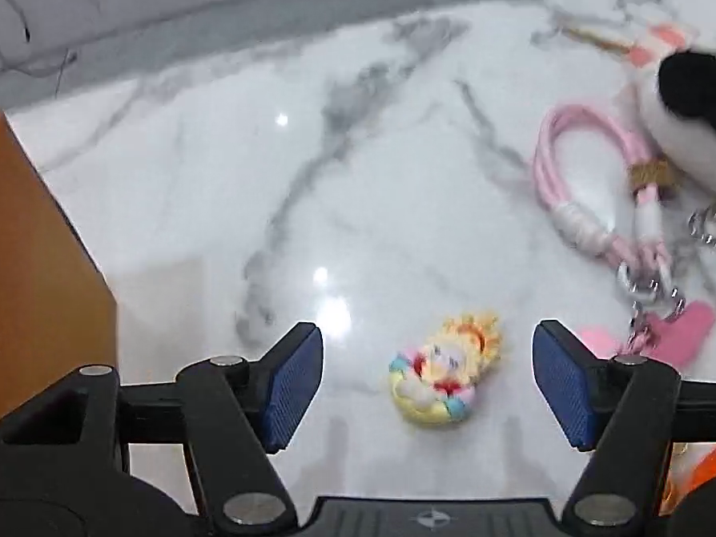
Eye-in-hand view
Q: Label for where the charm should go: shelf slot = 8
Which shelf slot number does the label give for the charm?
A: Slot 8
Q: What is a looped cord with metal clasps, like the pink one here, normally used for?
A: It is normally used for carrying or attaching things such as keys or charms.
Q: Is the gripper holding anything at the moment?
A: No, its jaws are open and not touching anything.
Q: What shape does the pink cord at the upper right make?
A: A loop
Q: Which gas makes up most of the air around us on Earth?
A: Nitrogen
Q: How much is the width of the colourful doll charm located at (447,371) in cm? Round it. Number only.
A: 3
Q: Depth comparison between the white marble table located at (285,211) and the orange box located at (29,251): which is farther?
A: white marble table
